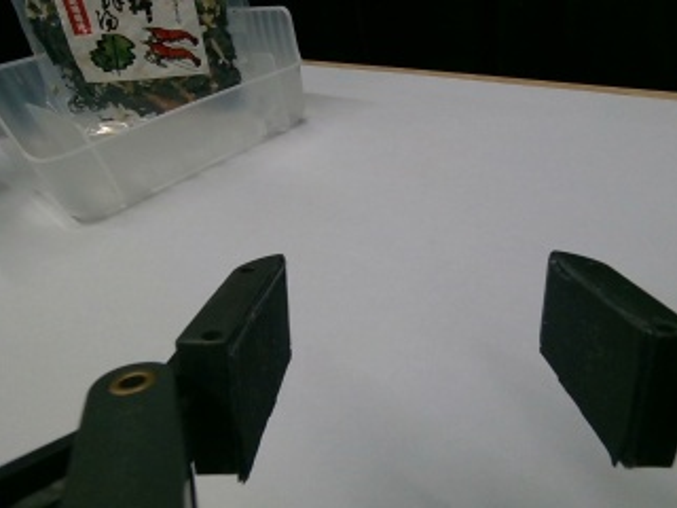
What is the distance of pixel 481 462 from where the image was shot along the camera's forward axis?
0.14 meters

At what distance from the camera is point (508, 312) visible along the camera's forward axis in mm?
188

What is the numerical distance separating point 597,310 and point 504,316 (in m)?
0.11

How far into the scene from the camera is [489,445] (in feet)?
0.47

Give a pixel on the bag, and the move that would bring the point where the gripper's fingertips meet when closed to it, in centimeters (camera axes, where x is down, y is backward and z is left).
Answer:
[130,43], offset (-16.9, -25.7, 17.9)

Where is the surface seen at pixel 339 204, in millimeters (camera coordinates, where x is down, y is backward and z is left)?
(-31, -289, -1)

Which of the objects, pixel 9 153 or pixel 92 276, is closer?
pixel 92 276

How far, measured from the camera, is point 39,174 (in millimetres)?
313

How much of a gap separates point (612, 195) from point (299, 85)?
271 millimetres

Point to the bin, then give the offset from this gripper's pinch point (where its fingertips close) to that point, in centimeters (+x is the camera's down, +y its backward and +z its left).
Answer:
(132,134), offset (-8.7, -21.2, 15.7)

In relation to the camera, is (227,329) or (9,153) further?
(9,153)

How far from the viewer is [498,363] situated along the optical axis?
0.17 metres

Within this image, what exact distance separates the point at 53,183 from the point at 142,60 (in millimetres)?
128

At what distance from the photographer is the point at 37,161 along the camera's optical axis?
11.80 inches

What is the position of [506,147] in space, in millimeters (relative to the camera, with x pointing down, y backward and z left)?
(-75, -312, -118)

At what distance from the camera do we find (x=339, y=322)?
20.4cm

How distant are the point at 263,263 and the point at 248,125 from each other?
311 mm

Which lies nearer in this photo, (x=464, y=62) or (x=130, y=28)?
(x=130, y=28)

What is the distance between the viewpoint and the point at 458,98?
40.7 centimetres
